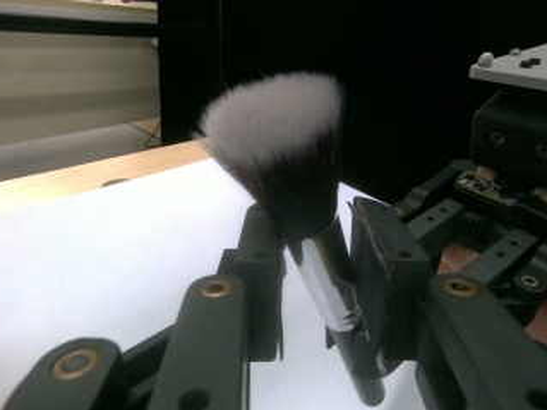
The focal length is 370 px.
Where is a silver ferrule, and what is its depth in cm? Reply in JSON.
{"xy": [323, 261], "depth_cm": 9.0}
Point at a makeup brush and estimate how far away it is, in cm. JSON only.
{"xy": [271, 122], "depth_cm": 7.5}
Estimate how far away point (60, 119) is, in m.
1.464
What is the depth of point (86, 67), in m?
1.463
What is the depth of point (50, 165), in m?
1.667
